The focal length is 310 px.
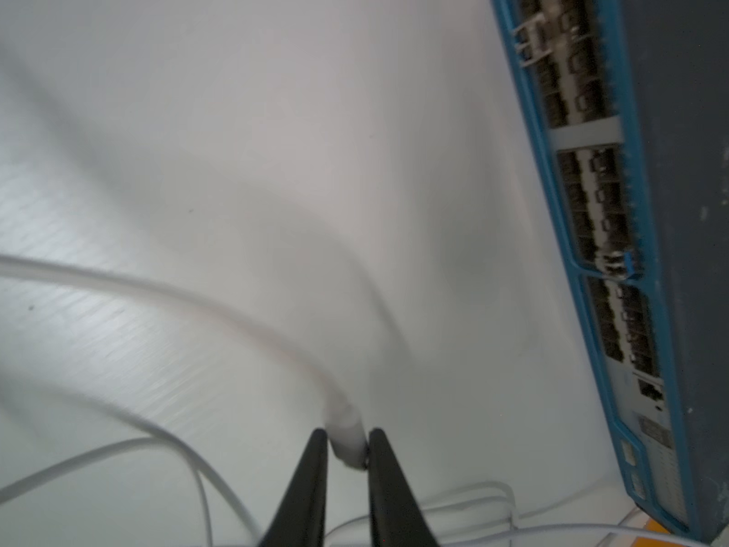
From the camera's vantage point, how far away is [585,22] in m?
0.111

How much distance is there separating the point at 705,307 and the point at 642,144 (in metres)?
0.092

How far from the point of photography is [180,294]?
0.112m

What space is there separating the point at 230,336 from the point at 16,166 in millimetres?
83

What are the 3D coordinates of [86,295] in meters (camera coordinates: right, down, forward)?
(-0.097, 0.007, 0.101)

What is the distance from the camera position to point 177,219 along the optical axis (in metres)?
0.106

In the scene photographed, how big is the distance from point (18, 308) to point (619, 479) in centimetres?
39.0

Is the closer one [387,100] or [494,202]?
[387,100]

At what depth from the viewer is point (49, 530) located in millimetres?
113

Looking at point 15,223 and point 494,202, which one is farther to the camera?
point 494,202

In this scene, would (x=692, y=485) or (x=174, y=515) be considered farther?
(x=692, y=485)

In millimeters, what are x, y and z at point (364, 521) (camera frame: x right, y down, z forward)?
(-1, 126, 170)

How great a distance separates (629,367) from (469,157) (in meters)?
0.149

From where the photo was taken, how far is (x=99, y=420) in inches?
4.37

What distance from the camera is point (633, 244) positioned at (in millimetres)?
142

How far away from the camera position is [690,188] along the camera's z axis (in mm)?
134

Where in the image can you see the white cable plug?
(346, 424)

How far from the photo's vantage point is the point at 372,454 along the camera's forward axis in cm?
8.1
